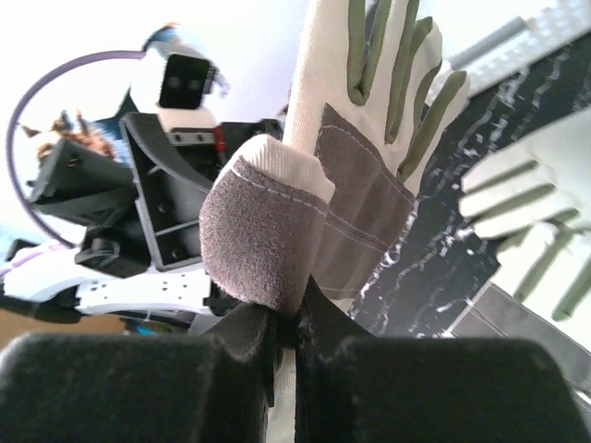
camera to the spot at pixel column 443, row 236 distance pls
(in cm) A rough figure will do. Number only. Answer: 45
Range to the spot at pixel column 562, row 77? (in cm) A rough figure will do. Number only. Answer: 40
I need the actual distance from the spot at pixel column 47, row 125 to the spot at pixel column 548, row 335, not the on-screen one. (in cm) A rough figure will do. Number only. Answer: 78
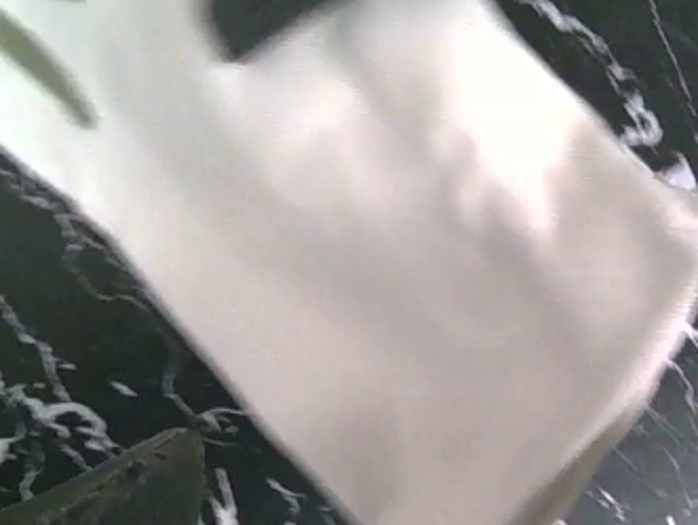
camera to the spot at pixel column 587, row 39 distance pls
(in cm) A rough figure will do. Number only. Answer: 39
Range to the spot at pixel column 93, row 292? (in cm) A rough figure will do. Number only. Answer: 39
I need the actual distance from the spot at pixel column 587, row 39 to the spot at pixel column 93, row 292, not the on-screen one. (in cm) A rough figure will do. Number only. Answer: 26
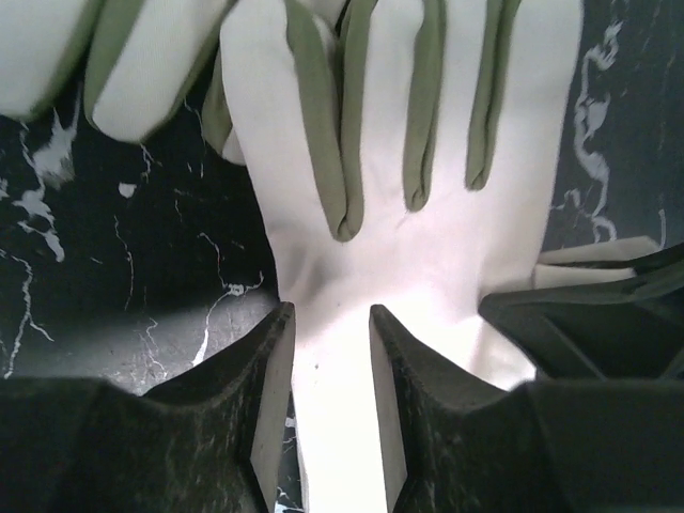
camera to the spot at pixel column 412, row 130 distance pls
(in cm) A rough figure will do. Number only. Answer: 16
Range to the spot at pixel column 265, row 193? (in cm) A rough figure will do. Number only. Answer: 15
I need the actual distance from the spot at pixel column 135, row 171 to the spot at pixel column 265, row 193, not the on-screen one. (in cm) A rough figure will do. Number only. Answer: 5
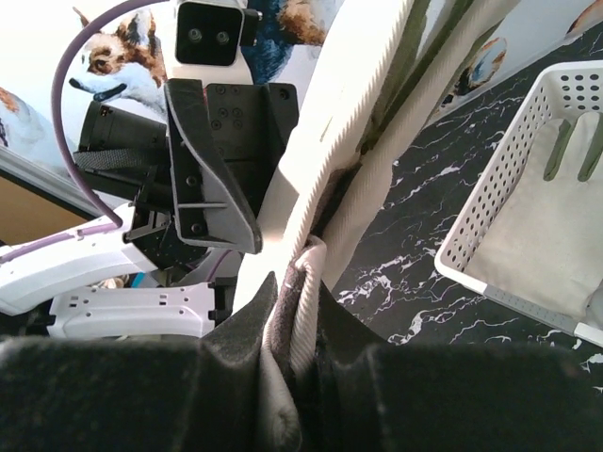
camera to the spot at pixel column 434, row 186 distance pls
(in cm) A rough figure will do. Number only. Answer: 56
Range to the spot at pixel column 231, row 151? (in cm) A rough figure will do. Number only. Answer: 24
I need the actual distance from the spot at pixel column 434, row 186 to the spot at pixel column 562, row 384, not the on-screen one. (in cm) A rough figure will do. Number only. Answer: 57
